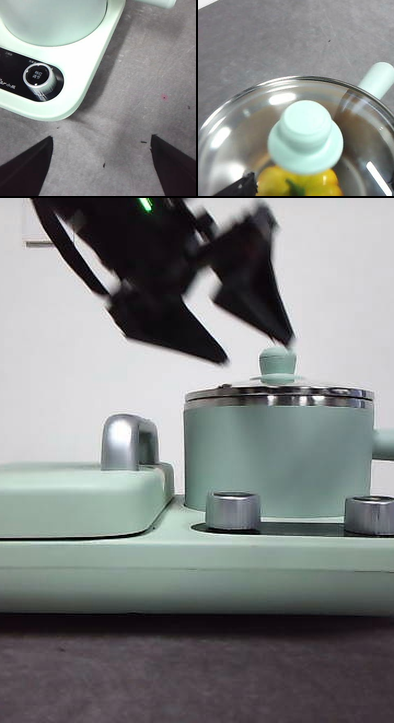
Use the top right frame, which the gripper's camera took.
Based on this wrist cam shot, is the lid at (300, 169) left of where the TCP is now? Yes.
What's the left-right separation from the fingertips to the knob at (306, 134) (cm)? Left by 1.2 cm.
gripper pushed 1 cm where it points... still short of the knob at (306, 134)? Yes.
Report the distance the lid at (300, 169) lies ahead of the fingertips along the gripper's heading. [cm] Roughly 2.4 cm.
